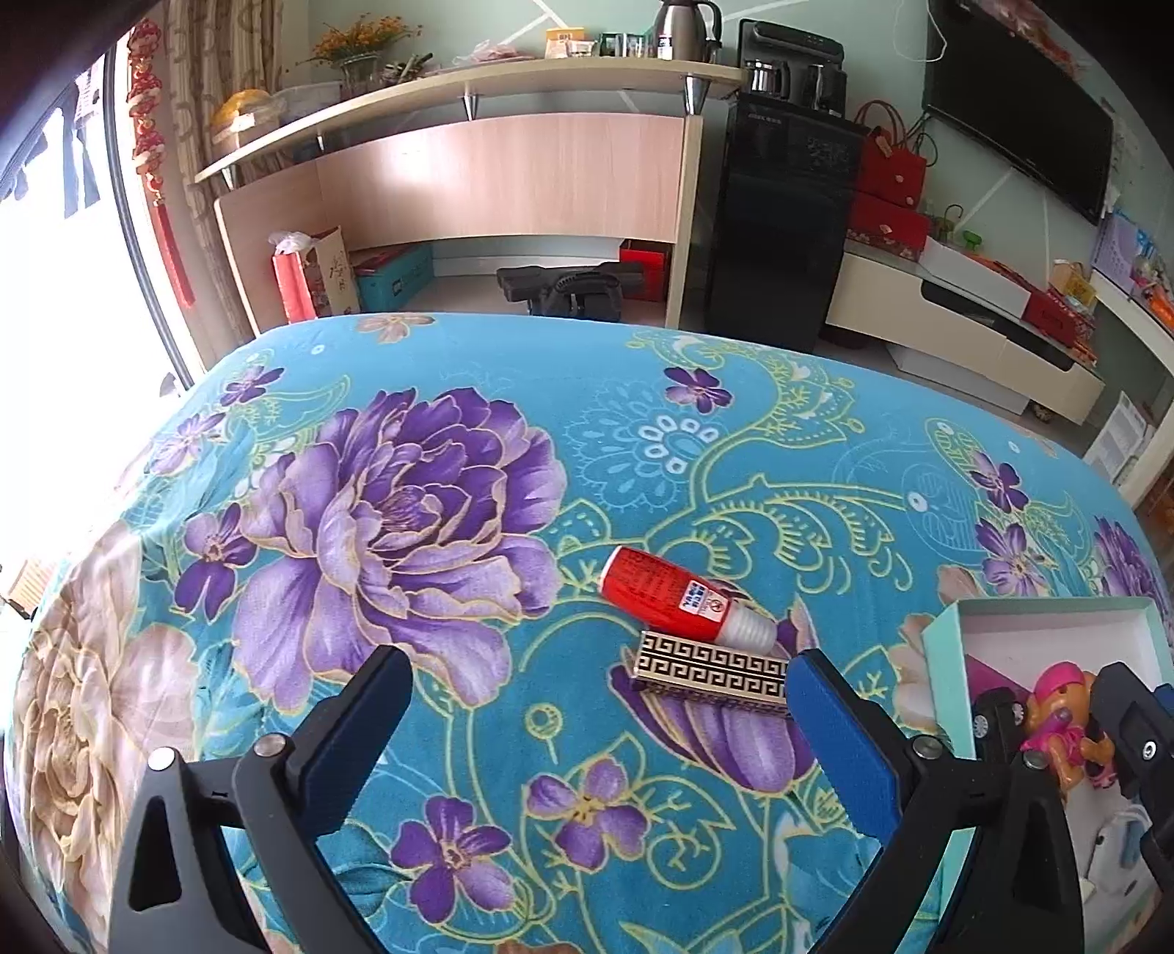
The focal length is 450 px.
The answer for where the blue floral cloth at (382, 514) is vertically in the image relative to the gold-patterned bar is up.
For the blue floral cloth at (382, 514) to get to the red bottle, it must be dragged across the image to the right.
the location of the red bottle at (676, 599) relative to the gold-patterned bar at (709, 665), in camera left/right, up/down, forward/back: 0.4 in to the left, 0.9 in up and 0.5 in forward
